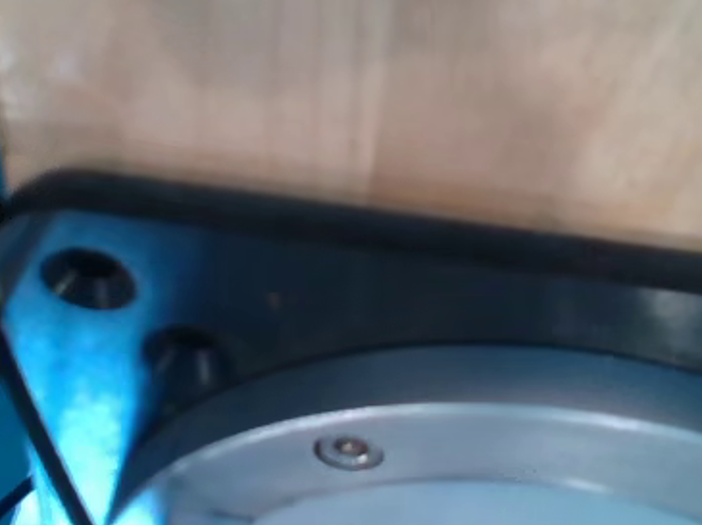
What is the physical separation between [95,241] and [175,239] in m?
0.010

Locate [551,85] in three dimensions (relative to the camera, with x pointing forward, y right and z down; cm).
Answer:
(12.3, 2.1, -1.8)

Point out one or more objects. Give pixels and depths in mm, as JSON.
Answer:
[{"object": "black base plate", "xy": [462, 277], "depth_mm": 135}]

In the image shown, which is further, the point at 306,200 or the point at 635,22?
the point at 306,200

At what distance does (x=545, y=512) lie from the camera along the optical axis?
5.44 inches

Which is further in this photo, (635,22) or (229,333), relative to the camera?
(229,333)

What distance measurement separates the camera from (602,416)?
13.3 cm

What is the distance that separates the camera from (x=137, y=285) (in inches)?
5.69

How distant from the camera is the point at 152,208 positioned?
0.450 feet

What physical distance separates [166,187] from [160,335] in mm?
22

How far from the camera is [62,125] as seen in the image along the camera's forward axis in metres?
0.135

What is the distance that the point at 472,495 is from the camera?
0.460 feet

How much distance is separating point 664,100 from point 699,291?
0.92 inches

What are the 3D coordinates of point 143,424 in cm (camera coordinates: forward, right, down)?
(15.8, -2.8, 2.2)

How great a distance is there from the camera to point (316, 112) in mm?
129

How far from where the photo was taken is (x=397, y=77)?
0.124m
